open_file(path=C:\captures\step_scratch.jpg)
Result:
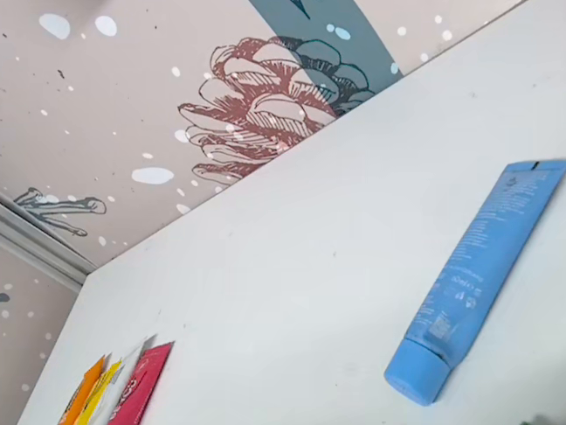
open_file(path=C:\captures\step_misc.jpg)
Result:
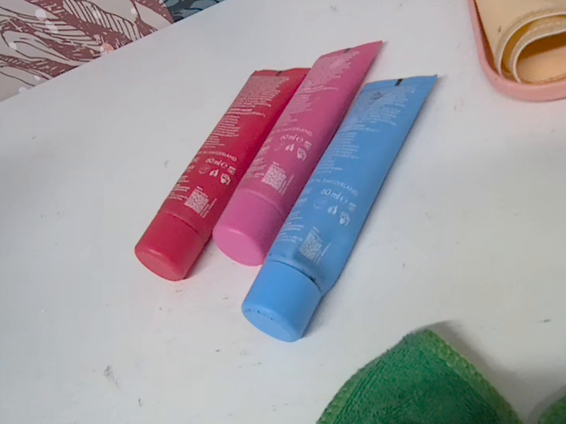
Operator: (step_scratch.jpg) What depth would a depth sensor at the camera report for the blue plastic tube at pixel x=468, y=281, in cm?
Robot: 30.1 cm.
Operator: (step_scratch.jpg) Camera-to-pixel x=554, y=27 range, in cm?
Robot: 41.0 cm.
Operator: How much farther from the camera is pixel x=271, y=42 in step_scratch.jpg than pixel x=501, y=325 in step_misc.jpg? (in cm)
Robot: 42.4 cm.
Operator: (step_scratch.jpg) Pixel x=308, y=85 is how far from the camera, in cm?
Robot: 62.3 cm.
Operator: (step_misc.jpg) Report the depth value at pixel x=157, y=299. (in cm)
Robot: 27.8 cm.
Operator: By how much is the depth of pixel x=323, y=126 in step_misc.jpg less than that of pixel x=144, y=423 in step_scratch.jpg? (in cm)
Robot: 24.5 cm.
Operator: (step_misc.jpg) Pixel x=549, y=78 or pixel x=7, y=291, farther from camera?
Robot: Pixel x=7, y=291.
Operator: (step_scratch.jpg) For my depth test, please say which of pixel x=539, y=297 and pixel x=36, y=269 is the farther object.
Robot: Pixel x=36, y=269.
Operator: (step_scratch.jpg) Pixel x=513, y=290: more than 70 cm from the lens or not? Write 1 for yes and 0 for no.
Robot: 0
